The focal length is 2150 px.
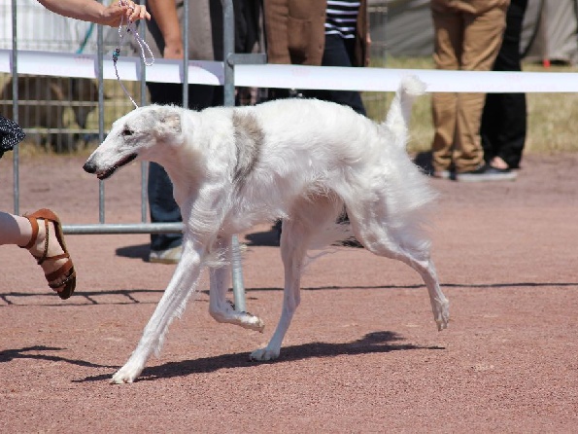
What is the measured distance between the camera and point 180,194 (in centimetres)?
918

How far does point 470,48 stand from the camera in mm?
20758

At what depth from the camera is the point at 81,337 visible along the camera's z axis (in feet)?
35.0

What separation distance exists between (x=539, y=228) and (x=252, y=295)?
18.0 ft

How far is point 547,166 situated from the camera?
24.2 meters

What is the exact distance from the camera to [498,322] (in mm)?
11205

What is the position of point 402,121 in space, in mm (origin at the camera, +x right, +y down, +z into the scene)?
(555, -468, 10512)

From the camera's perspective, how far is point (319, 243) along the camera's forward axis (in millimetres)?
10399

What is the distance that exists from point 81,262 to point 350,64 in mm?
2543

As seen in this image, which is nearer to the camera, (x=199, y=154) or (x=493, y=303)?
(x=199, y=154)

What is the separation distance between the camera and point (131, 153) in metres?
8.68

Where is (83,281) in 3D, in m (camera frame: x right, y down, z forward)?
(-1.29, 0.40, 13.46)

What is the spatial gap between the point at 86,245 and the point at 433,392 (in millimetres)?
7896

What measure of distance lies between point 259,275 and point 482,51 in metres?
7.34

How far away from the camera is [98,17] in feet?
31.5

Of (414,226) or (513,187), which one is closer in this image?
(414,226)

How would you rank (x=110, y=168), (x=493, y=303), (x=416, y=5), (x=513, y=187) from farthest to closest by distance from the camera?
1. (x=416, y=5)
2. (x=513, y=187)
3. (x=493, y=303)
4. (x=110, y=168)

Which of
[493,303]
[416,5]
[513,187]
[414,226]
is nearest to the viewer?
[414,226]

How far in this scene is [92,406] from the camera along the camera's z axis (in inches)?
325

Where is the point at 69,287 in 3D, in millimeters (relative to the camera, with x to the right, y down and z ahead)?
(-1017, 326, 9972)

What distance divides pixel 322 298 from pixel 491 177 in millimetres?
10040

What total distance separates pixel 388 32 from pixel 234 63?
80.4 feet

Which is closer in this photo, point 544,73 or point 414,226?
point 414,226
